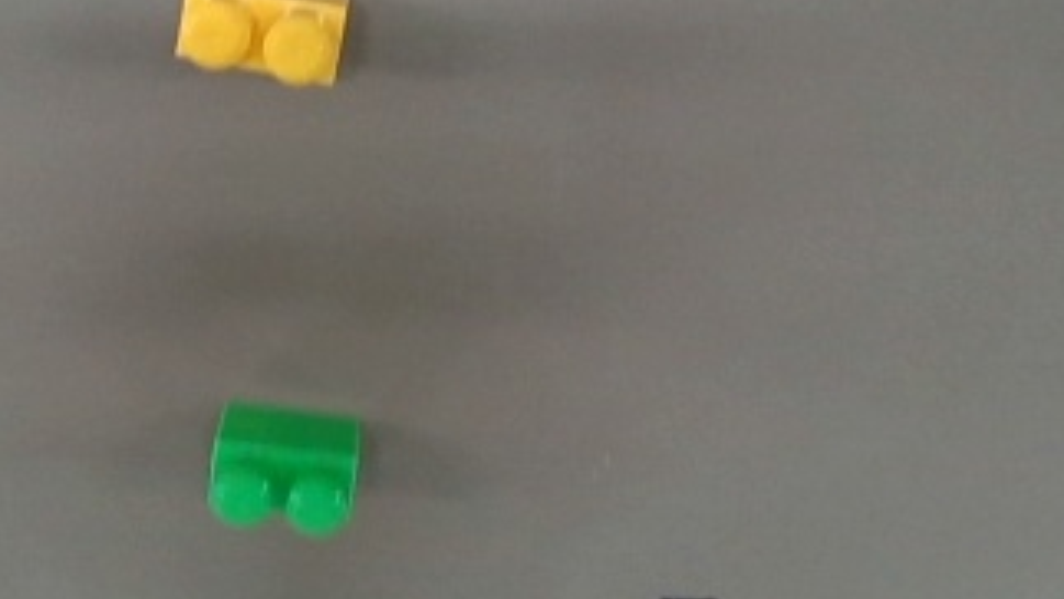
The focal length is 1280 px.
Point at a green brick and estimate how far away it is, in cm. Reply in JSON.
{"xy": [288, 468], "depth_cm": 54.7}
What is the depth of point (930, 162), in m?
0.544
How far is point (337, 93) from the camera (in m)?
0.537
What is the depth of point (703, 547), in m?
0.606
